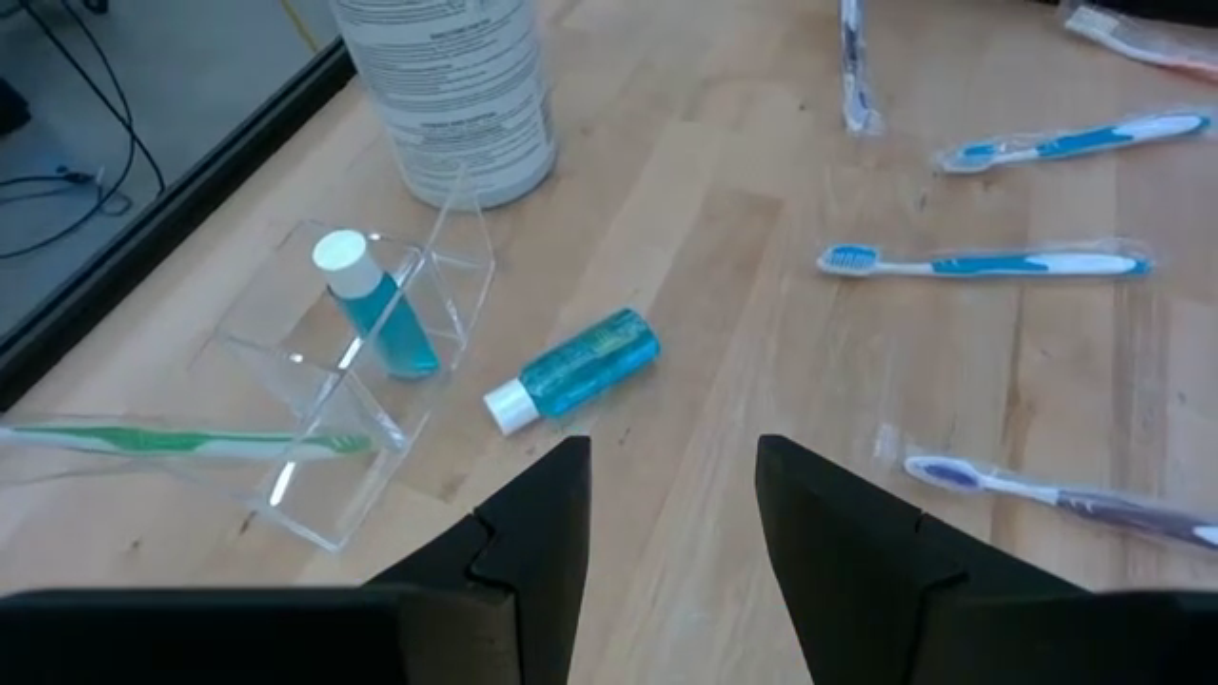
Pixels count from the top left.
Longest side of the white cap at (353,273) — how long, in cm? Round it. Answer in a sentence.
The length of the white cap at (353,273) is about 3 centimeters.

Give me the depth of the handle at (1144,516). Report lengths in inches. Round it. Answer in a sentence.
The handle at (1144,516) has a depth from the camera of 11 inches.

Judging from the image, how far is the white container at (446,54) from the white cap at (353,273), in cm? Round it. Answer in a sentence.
The vector from the white container at (446,54) to the white cap at (353,273) has a length of 13 centimeters.

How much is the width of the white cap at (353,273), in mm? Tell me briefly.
For the white cap at (353,273), the width is 20 millimeters.

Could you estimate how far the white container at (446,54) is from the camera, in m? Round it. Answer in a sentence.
From the lens, the white container at (446,54) is about 0.30 meters away.

